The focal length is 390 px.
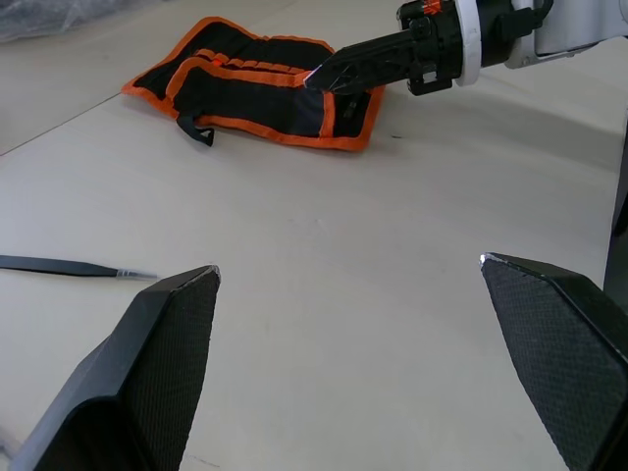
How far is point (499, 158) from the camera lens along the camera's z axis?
12.48 inches

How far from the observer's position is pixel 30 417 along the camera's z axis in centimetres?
16.5

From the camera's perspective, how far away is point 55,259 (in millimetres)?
216

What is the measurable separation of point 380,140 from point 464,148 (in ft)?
0.234

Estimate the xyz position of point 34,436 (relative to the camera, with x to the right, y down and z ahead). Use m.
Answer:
(-0.039, 0.028, 0.054)

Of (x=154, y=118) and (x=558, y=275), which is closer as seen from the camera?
(x=558, y=275)

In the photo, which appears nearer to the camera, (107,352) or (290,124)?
(107,352)

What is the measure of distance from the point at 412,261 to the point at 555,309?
6.48 inches

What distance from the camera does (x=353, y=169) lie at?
292 mm

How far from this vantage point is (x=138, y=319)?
6.9cm

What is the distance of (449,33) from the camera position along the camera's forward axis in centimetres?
24.7

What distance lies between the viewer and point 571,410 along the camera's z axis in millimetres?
68

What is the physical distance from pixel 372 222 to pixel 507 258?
0.533 feet

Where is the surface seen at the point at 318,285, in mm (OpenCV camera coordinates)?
(3, 28, 219)

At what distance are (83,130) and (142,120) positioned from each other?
4.3 cm

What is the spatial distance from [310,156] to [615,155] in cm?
26.4

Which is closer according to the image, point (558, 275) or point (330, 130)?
point (558, 275)

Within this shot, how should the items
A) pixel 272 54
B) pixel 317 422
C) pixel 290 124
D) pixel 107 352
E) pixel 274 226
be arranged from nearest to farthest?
pixel 107 352 → pixel 317 422 → pixel 274 226 → pixel 290 124 → pixel 272 54

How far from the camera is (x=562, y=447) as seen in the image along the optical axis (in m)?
0.070

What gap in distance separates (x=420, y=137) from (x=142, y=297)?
295 millimetres

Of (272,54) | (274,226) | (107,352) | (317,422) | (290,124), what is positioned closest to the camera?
(107,352)

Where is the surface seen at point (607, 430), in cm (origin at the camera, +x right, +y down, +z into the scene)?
(4.6, 3.0, 6.0)

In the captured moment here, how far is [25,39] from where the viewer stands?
0.376m
